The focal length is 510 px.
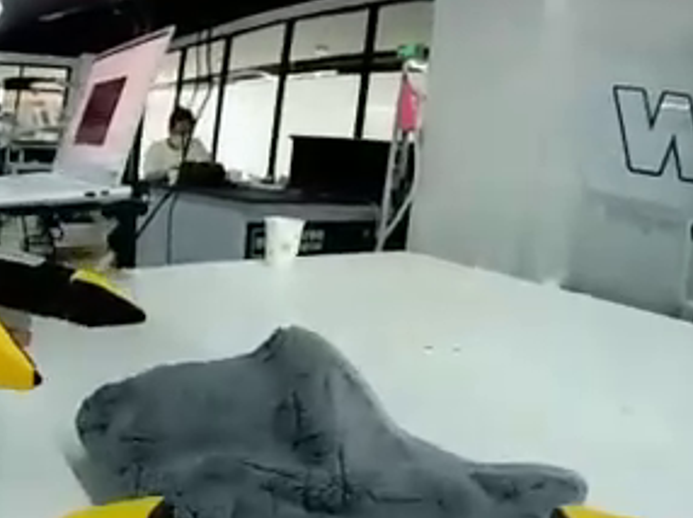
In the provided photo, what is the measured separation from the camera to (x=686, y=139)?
2.122m

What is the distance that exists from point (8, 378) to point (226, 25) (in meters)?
5.715

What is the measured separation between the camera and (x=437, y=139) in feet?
9.127

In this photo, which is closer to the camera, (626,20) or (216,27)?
(626,20)

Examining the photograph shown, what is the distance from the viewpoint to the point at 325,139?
3653 mm

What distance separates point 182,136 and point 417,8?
6.555 feet

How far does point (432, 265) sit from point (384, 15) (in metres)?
3.284

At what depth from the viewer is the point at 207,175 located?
296.0 cm

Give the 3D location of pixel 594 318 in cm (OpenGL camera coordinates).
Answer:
(43.0, -10.0, -80.9)

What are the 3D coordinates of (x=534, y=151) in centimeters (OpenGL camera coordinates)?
(95.5, 55.5, -245.3)

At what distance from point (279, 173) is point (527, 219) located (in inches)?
103.18

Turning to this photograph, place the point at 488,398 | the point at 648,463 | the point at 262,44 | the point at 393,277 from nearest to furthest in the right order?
the point at 648,463, the point at 488,398, the point at 393,277, the point at 262,44

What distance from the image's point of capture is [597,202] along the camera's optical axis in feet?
7.762

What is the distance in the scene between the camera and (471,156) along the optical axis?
2.658m

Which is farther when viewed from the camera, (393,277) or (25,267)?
(393,277)

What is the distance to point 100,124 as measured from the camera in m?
0.738

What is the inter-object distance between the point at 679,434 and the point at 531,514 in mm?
293

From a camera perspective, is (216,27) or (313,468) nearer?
(313,468)

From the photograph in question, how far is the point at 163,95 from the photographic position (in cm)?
571.5

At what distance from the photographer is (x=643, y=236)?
2231 millimetres

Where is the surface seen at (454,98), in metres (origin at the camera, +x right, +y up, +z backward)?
(0.594, 0.894, -2.694)

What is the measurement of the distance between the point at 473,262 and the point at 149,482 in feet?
8.546

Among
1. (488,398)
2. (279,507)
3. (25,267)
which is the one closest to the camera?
(279,507)
